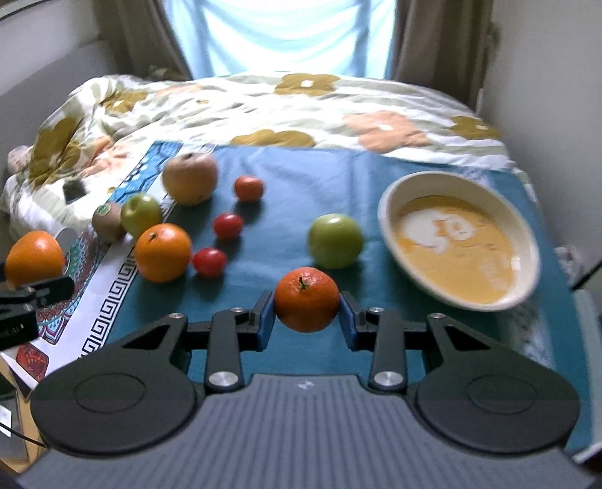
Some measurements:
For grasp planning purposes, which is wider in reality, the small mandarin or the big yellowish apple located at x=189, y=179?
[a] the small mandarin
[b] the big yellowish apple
[b] the big yellowish apple
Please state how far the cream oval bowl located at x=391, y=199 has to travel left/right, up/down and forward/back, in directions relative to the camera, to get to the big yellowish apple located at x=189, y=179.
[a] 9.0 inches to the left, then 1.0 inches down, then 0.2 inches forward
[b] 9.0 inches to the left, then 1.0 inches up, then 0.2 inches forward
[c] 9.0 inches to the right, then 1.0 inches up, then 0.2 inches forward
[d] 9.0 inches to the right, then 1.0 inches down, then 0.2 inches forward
[b] 9.0 inches to the left, then 1.0 inches up, then 0.2 inches forward
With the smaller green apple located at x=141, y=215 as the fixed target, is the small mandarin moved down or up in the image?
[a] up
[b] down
[a] up
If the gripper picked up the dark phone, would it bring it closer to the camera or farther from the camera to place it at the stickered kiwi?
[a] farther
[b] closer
[b] closer
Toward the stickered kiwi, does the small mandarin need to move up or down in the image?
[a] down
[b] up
[b] up
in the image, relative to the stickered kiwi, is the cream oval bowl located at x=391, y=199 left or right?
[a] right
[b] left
[a] right
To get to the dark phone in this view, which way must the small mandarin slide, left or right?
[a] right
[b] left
[b] left
